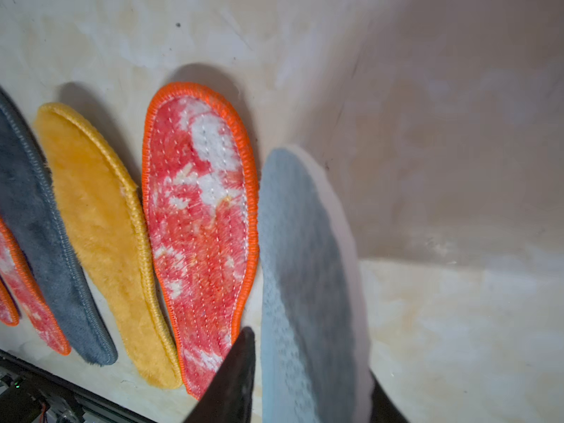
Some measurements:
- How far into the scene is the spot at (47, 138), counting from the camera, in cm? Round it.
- 14 cm
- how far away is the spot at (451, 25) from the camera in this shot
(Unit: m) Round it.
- 0.07 m
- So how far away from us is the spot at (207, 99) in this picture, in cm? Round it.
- 10 cm
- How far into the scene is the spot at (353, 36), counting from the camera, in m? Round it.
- 0.08 m
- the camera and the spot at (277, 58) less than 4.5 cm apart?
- No
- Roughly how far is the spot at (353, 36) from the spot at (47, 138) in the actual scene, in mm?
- 171 mm
